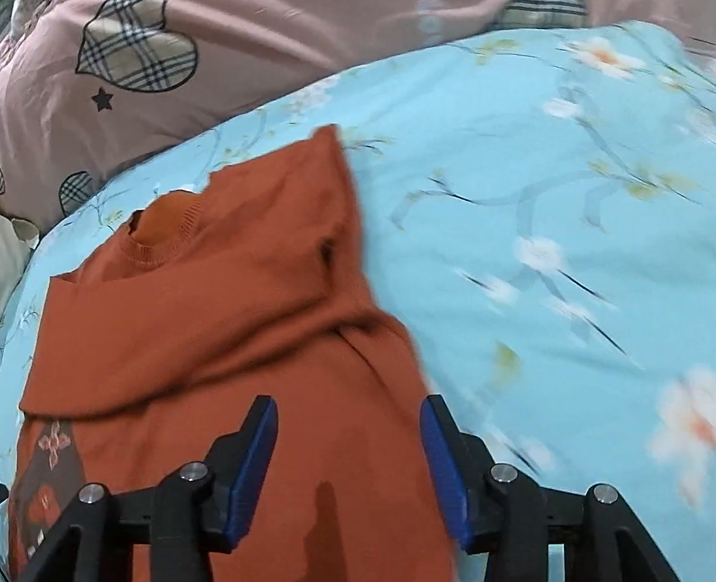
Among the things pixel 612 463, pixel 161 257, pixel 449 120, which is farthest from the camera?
pixel 161 257

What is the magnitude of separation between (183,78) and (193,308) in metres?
0.344

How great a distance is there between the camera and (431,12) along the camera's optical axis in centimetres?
35.3

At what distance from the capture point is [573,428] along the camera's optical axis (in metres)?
0.133

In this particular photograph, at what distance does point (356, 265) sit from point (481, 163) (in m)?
0.131

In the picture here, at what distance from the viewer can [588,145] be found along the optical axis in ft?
0.756

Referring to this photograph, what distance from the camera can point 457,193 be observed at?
9.89 inches

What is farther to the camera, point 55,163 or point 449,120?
point 55,163

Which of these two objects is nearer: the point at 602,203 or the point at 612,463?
the point at 612,463

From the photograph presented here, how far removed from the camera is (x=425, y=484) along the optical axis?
0.441 ft

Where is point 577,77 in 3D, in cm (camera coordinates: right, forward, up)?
(22.9, 27.4, 22.6)

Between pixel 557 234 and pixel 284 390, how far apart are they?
19.4cm

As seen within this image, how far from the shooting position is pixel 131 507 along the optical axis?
60 millimetres

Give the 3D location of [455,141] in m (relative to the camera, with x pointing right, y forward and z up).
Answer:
(0.083, 0.280, 0.128)

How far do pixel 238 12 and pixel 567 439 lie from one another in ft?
1.755

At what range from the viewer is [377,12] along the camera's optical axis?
359 millimetres

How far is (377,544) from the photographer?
0.126 m

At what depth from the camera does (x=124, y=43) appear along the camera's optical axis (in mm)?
327

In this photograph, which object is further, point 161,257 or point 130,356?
point 161,257

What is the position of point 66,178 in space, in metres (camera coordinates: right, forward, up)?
(-0.528, 0.474, 0.217)

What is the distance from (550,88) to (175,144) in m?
0.512

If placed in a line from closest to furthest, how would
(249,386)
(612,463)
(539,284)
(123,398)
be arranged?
(612,463)
(539,284)
(249,386)
(123,398)

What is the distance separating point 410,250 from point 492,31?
1.218ft
